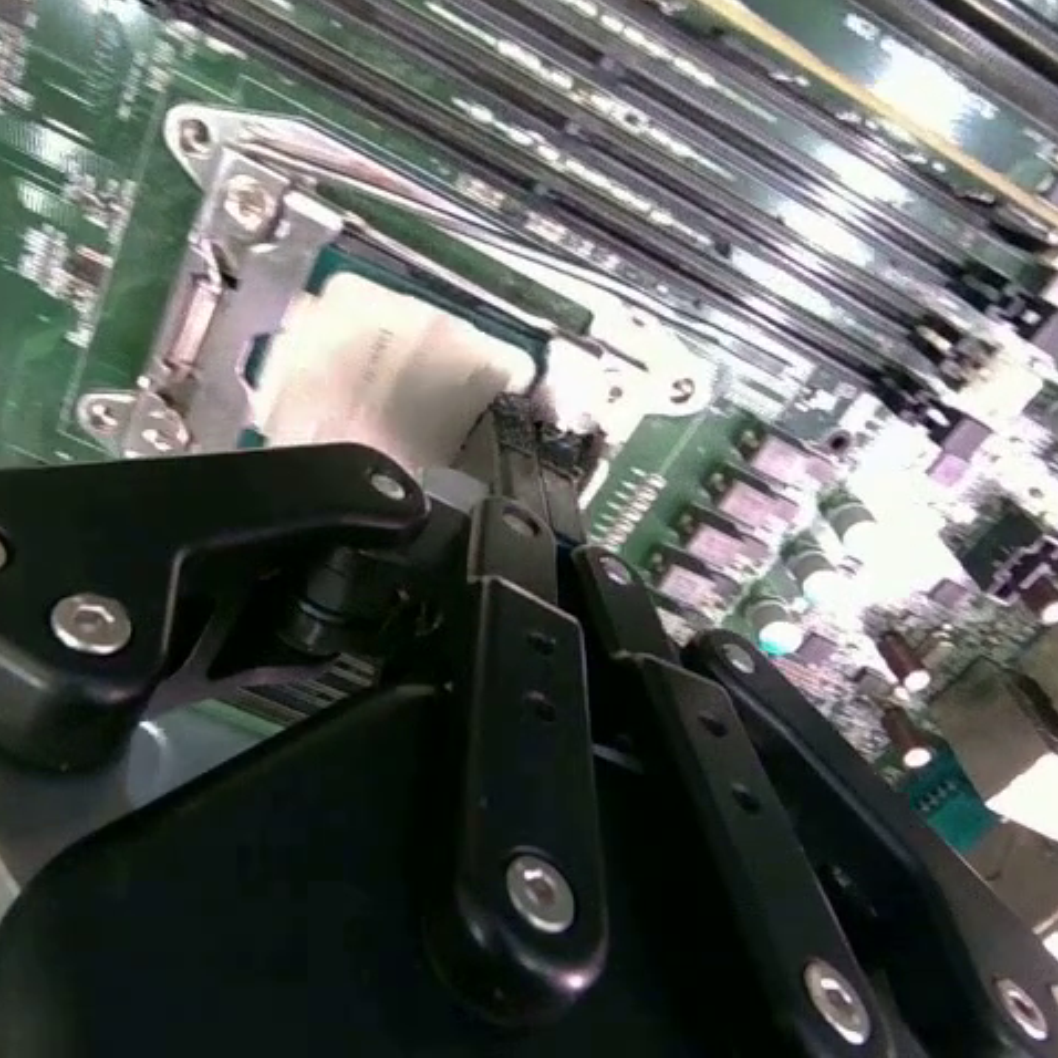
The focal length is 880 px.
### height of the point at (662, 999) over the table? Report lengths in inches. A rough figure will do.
4

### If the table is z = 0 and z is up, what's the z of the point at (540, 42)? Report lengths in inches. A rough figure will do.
0

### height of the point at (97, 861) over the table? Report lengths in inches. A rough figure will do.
4

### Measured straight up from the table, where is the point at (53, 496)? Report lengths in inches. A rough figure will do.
3

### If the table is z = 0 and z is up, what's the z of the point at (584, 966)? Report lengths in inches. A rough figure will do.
4

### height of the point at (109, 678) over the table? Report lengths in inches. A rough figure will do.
4

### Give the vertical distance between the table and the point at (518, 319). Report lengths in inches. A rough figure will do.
0

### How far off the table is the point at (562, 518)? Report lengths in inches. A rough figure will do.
1

